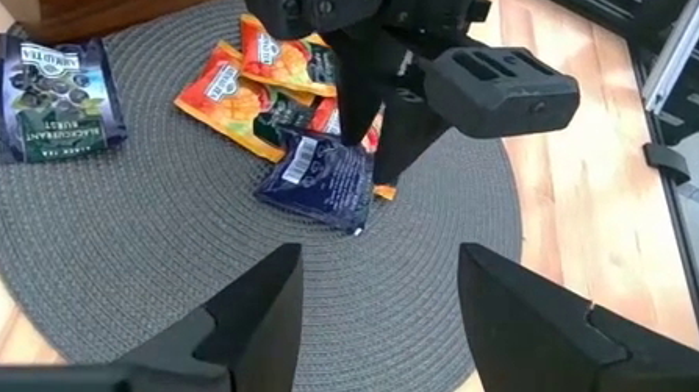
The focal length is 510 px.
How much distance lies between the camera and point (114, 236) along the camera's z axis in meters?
0.267

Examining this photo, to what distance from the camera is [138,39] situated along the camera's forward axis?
1.065 ft

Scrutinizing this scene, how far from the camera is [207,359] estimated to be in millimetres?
60

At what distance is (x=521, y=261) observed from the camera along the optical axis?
1.263ft

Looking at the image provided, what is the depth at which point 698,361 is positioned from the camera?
0.062 metres

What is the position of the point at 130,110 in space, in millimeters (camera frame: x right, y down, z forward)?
(-133, -52, 301)

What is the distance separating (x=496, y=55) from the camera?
0.190m

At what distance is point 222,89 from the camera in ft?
1.075

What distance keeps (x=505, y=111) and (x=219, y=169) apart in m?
0.190

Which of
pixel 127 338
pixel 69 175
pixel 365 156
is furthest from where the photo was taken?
pixel 365 156

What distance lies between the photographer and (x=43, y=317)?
0.777 ft

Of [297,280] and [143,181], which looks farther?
[143,181]

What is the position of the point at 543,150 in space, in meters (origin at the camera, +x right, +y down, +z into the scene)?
(0.172, -0.041, 0.453)

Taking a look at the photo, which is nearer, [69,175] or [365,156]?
[69,175]

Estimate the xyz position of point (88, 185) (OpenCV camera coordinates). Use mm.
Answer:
(-143, -6, 272)

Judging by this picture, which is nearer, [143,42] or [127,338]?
[127,338]

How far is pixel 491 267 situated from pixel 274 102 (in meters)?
0.274

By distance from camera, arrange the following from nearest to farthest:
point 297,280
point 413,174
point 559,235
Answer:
1. point 297,280
2. point 413,174
3. point 559,235

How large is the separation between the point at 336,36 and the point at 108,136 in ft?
0.462

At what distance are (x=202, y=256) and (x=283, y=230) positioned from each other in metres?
0.052

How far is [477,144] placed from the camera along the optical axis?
1.375ft

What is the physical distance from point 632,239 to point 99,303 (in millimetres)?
428

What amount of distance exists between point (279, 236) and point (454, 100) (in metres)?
0.160
